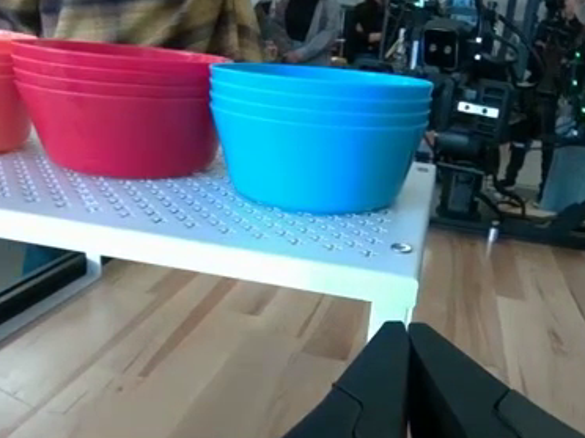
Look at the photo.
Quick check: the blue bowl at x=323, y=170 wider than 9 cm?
nope
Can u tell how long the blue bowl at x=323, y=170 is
10.4 cm
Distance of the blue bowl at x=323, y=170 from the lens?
26.5 cm
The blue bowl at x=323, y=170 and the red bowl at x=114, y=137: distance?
11.7 cm
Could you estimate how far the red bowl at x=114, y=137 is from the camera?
27.6 cm
